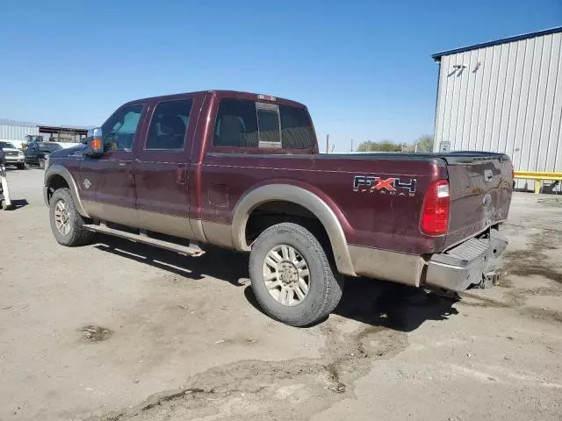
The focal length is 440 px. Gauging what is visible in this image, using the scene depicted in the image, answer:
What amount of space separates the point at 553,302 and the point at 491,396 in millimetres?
2262

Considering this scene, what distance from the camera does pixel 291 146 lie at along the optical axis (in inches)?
210

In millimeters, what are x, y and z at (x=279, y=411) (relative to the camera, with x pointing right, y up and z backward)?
(-8, -1190, -2596)

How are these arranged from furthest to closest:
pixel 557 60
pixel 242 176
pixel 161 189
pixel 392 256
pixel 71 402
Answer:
pixel 557 60 > pixel 161 189 > pixel 242 176 > pixel 392 256 > pixel 71 402

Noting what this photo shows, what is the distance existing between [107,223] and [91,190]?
491mm

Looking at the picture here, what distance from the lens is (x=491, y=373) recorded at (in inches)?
121

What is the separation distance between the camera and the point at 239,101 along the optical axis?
475 centimetres

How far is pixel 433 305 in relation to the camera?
14.4ft

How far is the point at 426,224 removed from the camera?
299 centimetres

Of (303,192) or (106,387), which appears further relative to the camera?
(303,192)

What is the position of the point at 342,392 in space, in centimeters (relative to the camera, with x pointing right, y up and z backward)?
(40, -117, -282)

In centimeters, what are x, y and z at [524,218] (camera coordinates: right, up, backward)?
(553, -19, -998)

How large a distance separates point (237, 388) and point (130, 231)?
13.3 ft

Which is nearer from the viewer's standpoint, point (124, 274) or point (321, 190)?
point (321, 190)

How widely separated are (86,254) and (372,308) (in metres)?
4.04

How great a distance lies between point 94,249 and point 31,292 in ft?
6.12

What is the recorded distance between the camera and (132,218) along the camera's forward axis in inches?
206

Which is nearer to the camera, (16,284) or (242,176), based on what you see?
(242,176)

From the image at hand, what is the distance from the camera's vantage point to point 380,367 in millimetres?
3148

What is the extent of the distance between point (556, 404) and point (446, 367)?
0.68 metres

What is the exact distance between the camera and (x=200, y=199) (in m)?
4.34

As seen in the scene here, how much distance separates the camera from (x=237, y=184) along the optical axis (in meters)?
4.02

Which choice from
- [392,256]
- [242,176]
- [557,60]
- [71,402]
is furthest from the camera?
[557,60]
